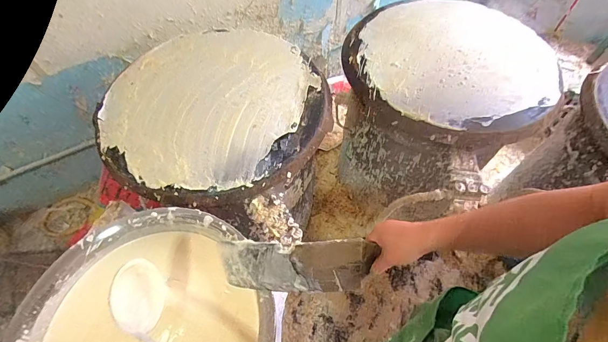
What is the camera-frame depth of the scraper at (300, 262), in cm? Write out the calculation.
Edge pixels: (221, 257), (379, 255)
Actual span across the line of sight ≈ 27.5 cm
Span in pixels = √((379 − 221)² + (257 − 255)²) = 158 px
Focal length ≈ 310 px
Distance from the camera = focal length × actual span / span in pixels = 310 × 27.5 / 158 = 54.0 cm
